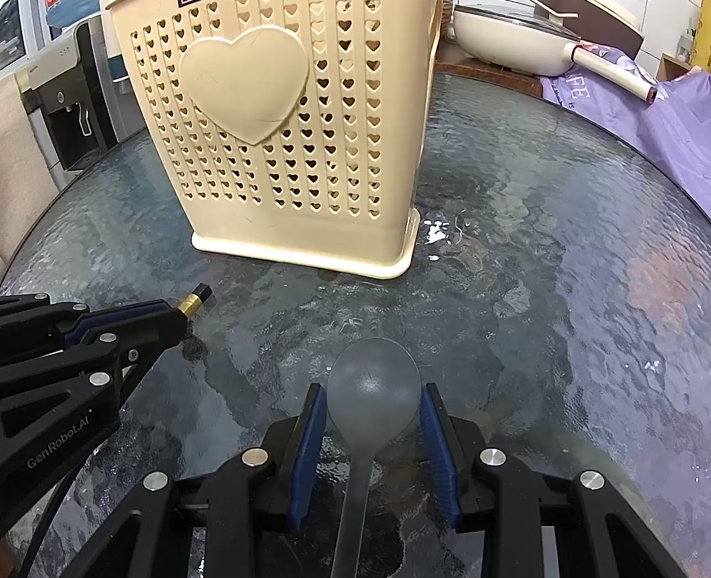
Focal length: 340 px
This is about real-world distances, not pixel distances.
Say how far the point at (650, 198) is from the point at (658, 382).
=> approx 0.239 m
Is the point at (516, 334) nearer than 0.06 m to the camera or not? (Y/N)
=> N
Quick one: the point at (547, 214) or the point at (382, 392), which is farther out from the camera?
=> The point at (547, 214), by depth.
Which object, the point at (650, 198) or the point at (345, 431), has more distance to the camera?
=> That would be the point at (650, 198).
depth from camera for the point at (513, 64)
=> 0.522 m.
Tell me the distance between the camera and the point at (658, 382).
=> It's 0.126 m away.
